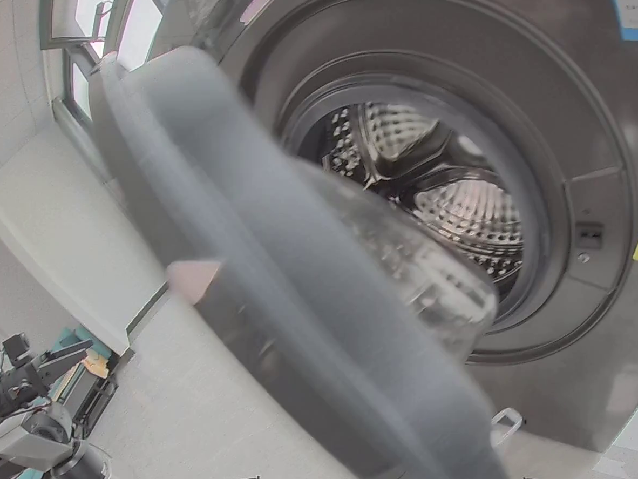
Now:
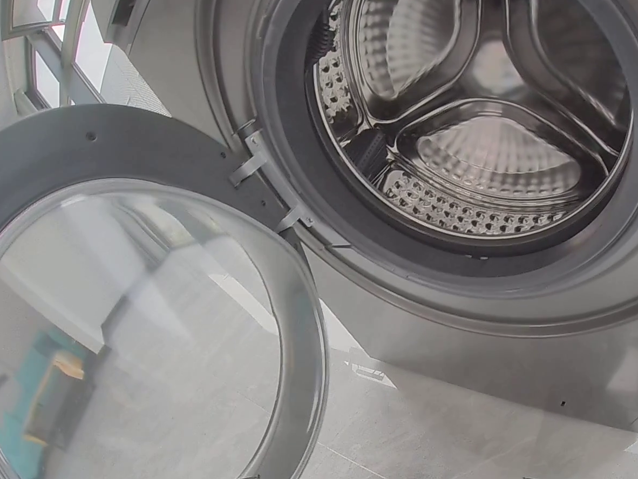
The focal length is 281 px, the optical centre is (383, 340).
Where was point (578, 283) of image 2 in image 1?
[508, 326]
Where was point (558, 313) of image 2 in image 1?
[500, 347]
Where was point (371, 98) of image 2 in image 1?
[377, 159]
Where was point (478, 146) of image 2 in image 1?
[463, 201]
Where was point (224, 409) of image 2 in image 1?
[241, 413]
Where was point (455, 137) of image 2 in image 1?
[444, 194]
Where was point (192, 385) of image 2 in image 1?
[213, 390]
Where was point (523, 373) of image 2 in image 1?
[488, 394]
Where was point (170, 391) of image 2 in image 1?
[192, 394]
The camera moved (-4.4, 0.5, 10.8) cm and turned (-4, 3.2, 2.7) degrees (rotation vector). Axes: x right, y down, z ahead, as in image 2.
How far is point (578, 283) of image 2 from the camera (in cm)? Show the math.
In image 1: (508, 326)
Lens distortion: too large to triangulate
Depth by eye ≈ 21.6 cm
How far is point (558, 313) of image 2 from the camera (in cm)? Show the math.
In image 1: (500, 347)
Lens distortion: too large to triangulate
Depth by eye ≈ 26.1 cm
